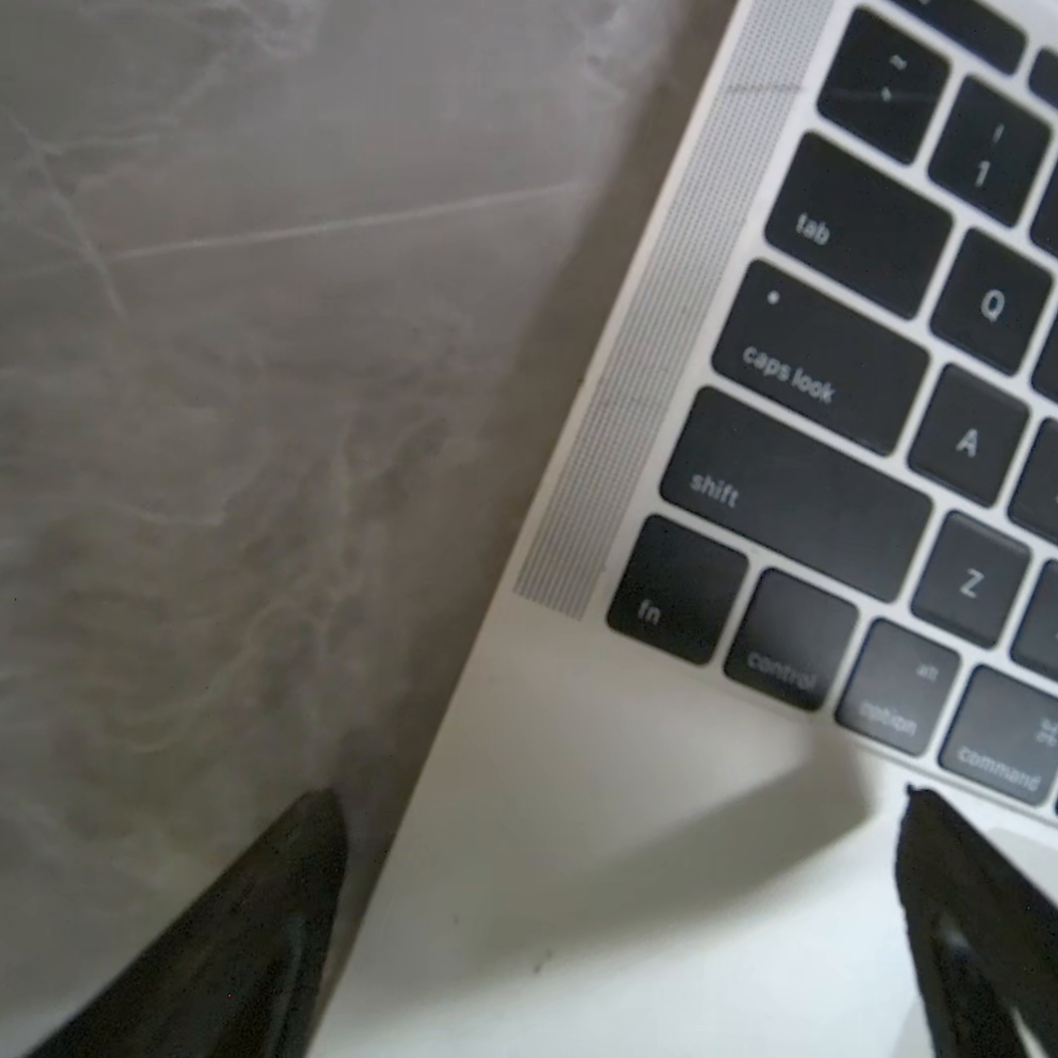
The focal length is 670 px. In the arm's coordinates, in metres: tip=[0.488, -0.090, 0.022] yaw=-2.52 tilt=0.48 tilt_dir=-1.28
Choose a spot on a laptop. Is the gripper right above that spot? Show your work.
Laptop: at (1055, 493)
Where the gripper would land: (611, 816)
Gap right in the picture ≈ 0.068 m
Gap up in the picture ≈ 0.045 m
Picture right, in the arm's axes = (cos(yaw), sin(yaw)) = (cos(-2.52), sin(-2.52)) = (-0.813, -0.582)
Picture up, in the arm's axes = (-sin(yaw), cos(yaw)) = (0.582, -0.813)
Move = gap right × picture right + gap up × picture up = 0.068 × (-0.813, -0.582) + 0.045 × (0.582, -0.813) = (-0.029, -0.076) m
Goal = tip + move = (0.488, -0.090) + (-0.029, -0.076) = (0.459, -0.166) m
Length of the move = √((-0.029)² + (-0.076)²) = 0.081 m
Lined up (within 0.02 m)? 0.081 ≥ 0.02, so no
